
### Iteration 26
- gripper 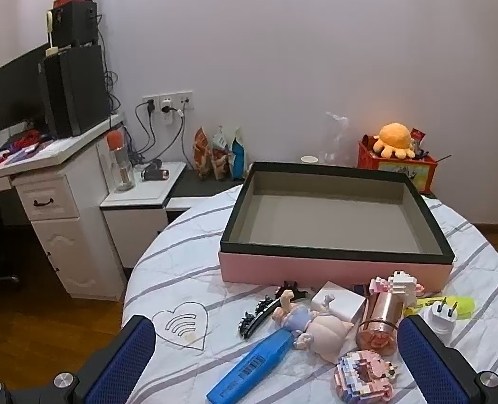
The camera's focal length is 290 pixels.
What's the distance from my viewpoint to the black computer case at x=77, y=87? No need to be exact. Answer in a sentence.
The depth is 1.0 m.


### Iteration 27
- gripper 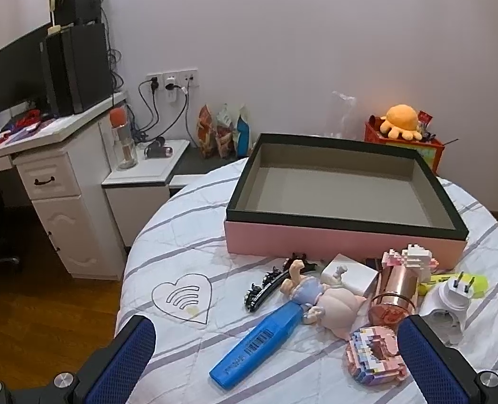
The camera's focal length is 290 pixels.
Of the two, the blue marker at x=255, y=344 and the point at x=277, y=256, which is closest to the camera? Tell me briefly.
The blue marker at x=255, y=344, I think.

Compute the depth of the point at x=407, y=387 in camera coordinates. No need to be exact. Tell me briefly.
Maybe 0.2 m.

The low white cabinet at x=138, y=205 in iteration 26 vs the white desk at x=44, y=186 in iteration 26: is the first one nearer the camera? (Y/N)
N


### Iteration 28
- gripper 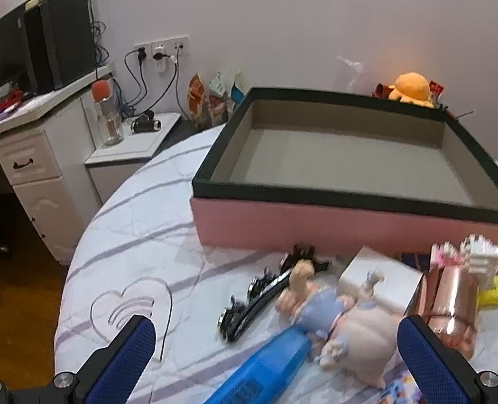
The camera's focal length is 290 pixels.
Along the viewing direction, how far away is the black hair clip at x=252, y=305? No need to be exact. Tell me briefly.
Close to 0.2 m.

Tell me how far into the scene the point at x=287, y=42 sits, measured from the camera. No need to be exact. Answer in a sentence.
That's 1.1 m.

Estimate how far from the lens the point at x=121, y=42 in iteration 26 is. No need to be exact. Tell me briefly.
Roughly 1.2 m from the viewpoint.

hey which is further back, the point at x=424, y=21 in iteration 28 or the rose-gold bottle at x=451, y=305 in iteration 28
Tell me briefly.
Looks like the point at x=424, y=21 in iteration 28.

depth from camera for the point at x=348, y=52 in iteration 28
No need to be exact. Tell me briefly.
Roughly 1.0 m.

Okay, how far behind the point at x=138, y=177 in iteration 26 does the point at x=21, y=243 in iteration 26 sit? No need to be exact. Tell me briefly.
About 0.4 m further away.

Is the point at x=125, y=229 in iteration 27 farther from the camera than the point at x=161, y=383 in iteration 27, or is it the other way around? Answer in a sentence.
That's the point at x=125, y=229 in iteration 27.

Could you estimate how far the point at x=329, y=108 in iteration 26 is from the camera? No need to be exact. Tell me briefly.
Depth: 1.3 m.

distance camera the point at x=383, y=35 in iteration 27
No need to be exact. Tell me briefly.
1.0 m.

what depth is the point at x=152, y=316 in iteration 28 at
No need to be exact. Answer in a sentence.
It's 0.2 m away.

